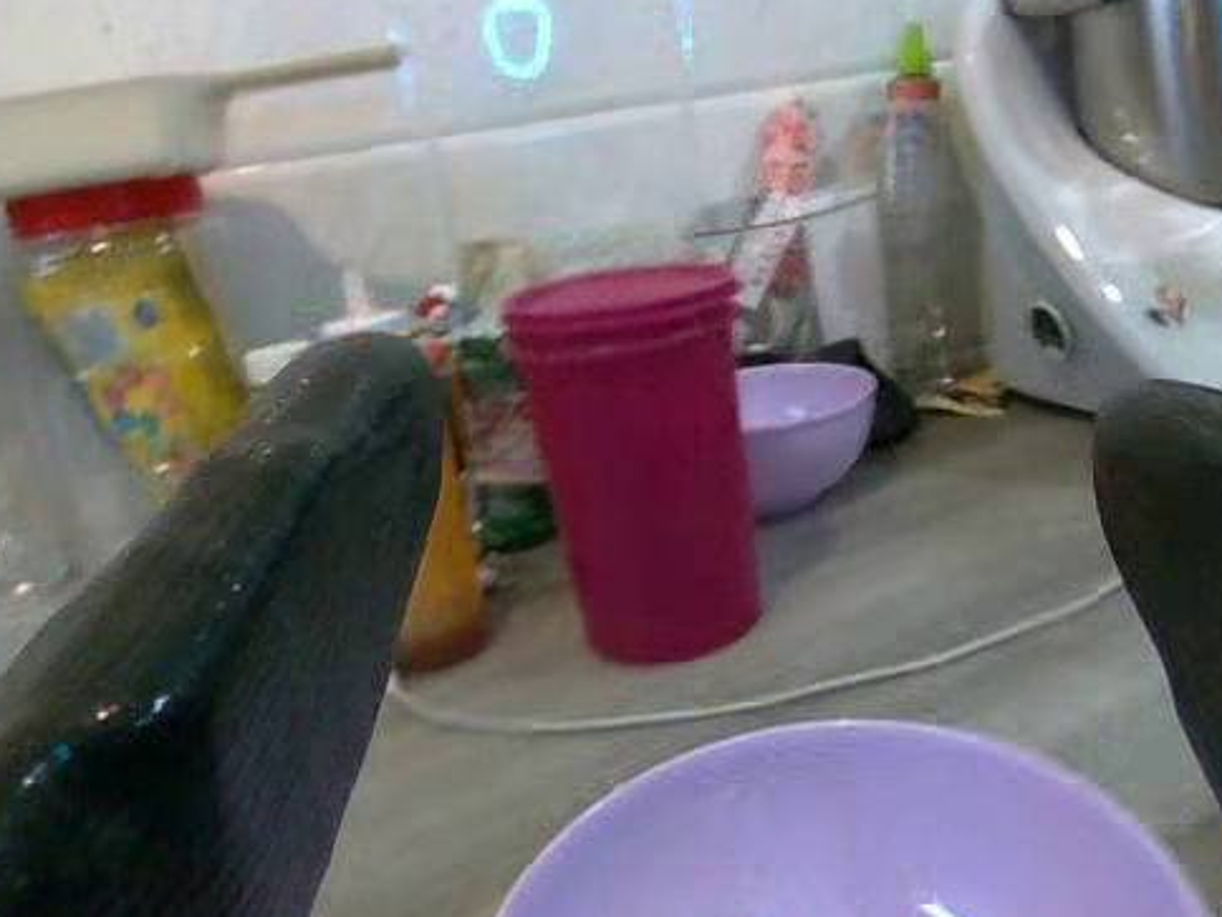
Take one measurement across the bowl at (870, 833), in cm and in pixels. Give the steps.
Actual size ≈ 13.6 cm
Edge pixels: (561, 833), (1150, 833)
Size in pixels = 1150 − 561 = 589 px
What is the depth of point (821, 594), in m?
0.488
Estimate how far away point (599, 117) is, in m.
0.749
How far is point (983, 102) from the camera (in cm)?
64.4
